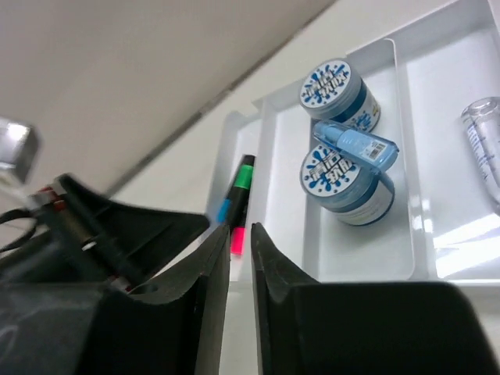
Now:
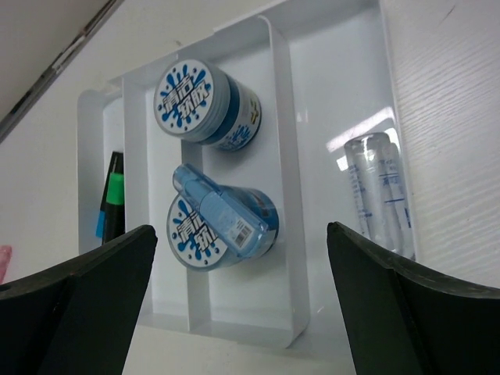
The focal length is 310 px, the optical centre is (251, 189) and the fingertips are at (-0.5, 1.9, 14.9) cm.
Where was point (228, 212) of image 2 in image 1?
[363, 138]
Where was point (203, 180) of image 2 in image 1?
[340, 125]
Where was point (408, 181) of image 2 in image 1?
out of view
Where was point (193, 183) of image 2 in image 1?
[331, 128]
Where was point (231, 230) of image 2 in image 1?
[366, 149]
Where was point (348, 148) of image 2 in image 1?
[465, 114]
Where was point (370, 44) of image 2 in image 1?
[481, 52]
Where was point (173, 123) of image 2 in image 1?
[313, 102]
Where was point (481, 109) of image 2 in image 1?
out of view
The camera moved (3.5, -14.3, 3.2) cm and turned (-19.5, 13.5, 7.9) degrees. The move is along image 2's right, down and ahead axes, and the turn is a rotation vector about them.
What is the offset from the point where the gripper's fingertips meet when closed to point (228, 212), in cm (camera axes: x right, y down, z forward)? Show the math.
Match in image 1: (363, 138)
Lens distortion: small
Corrected for the turn = (363, 138) rotated by (19.5, -13.5, -7.9) degrees = (278, 13)
Shift in y = 13 - 212 = -199 px
Pixels from centre = 13 - 189 = -176 px
Depth = (focal length * move down - pixels from centre * move ahead) / shift = (310 * (-14.3) - (-176) * 3.2) / (-199) = (-4433 - (-563.2)) / (-199) = -3869.8 / (-199) = 19.4 cm
Right of the camera = (x - centre x) * depth / focal length = (228 - 251) * 19.4 / 310 = -1.4 cm
Down from the camera = (y - centre y) * depth / focal length = (212 - 189) * 19.4 / 310 = 1.4 cm
Offset = (right, down, depth) - fingertips = (-1.4, 1.4, 19.4) - (-0.5, 1.9, 14.9) = (-0.9, -0.5, 4.5) cm
Between the fingers? no
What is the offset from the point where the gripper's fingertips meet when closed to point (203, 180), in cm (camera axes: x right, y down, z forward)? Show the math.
Match in image 1: (340, 125)
Lens distortion: small
Corrected for the turn = (340, 125) rotated by (19.5, -13.5, -7.9) degrees = (253, -2)
Shift in y = -2 - 180 = -182 px
Pixels from centre = -2 - 189 = -191 px
Depth = (focal length * move down - pixels from centre * move ahead) / shift = (310 * (-14.3) - (-191) * 3.2) / (-182) = (-4433 - (-611.2)) / (-182) = -3821.8 / (-182) = 21.0 cm
Right of the camera = (x - centre x) * depth / focal length = (203 - 251) * 21.0 / 310 = -3.3 cm
Down from the camera = (y - centre y) * depth / focal length = (180 - 189) * 21.0 / 310 = -0.6 cm
Offset = (right, down, depth) - fingertips = (-3.3, -0.6, 21.0) - (-0.5, 1.9, 14.9) = (-2.8, -2.5, 6.1) cm
Between the fingers? no
